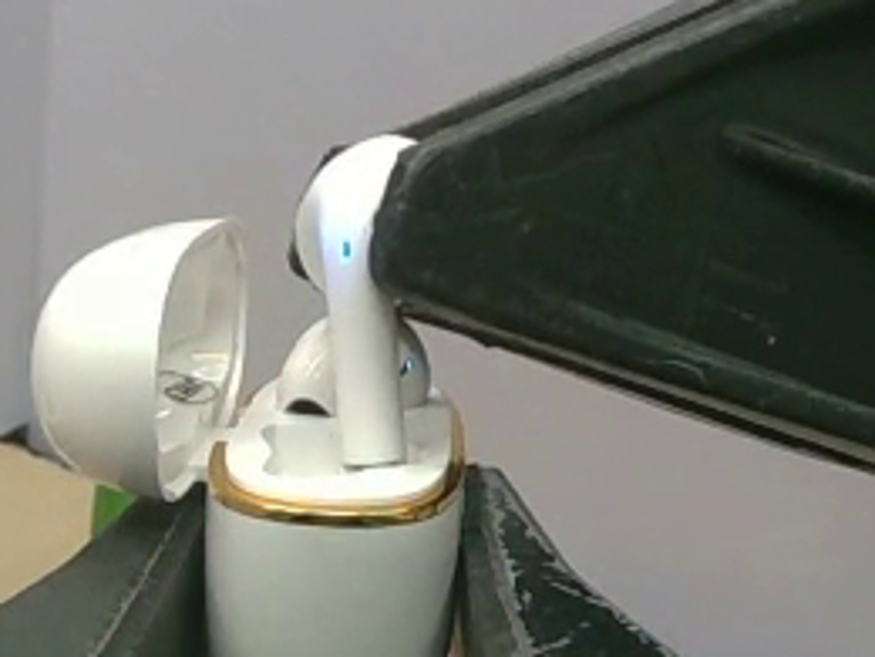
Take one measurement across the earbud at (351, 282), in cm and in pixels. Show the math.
True size ≈ 2.9 cm
Endpoints: (350, 466), (353, 146)
Size in the image = √((353 − 350)² + (466 − 146)²) = 320 px
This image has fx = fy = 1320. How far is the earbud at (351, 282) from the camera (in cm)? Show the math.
Depth = focal length × true size ÷ size in the image = 1320 × 2.9 ÷ 320 = 12.0 cm
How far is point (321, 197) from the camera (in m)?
0.117
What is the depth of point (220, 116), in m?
0.850
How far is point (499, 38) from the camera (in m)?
0.747
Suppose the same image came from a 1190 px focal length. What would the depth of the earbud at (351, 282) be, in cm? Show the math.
Depth = focal length × true size ÷ size in the image = 1190 × 2.9 ÷ 320 = 10.8 cm
